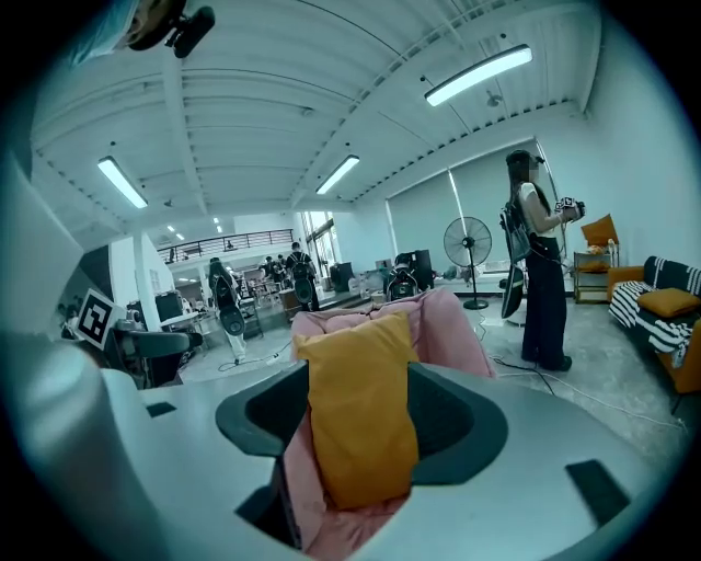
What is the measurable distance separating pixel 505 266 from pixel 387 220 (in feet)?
9.41

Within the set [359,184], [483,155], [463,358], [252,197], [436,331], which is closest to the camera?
[463,358]

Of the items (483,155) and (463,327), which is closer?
(463,327)

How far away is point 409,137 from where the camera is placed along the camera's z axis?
2.13 m

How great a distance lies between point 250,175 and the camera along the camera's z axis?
229.1 cm

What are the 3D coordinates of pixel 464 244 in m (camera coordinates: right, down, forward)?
(1.779, -0.586, 2.295)

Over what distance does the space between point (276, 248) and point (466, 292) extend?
20.748 feet

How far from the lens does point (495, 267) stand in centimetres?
255.3

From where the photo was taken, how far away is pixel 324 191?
9.684 feet

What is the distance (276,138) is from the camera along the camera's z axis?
168.8cm

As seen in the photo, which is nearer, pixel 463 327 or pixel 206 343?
pixel 463 327

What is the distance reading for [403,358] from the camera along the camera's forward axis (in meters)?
0.42

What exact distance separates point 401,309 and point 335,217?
18.598 feet

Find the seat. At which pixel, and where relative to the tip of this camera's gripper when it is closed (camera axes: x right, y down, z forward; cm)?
(449, 330), offset (31.7, 10.3, 36.7)

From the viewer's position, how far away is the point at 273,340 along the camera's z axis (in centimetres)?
280.6

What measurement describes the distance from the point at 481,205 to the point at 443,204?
2.558ft

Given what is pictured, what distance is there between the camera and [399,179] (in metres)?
3.44

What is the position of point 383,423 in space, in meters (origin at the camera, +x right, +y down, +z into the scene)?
(0.074, 0.338, 0.319)

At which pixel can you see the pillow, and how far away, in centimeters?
(359, 404), 34.7 centimeters
